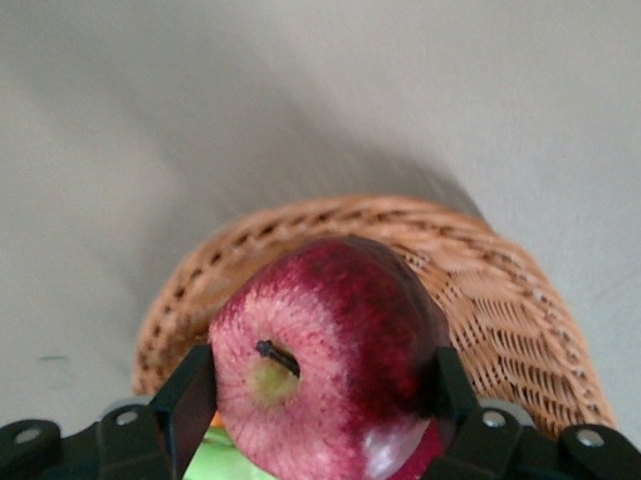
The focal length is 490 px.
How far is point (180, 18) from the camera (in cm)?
26.8
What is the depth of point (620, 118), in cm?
28.2
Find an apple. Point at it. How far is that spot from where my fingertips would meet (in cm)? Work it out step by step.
Where the fingertips would meet: pixel (324, 384), depth ≈ 16.4 cm
Apple: pixel (327, 339), depth ≈ 12.6 cm
Ahead = object depth - fingertip depth = 12.6 - 16.4 = -3.8 cm
Right of the fingertips ≈ 0.3 cm
Down from the fingertips ≈ -2.6 cm
Distance = sqrt(ahead^2 + right^2 + down^2) = sqrt((-3.8)^2 + 0.3^2 + (-2.6)^2) = 4.6 cm
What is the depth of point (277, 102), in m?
0.280
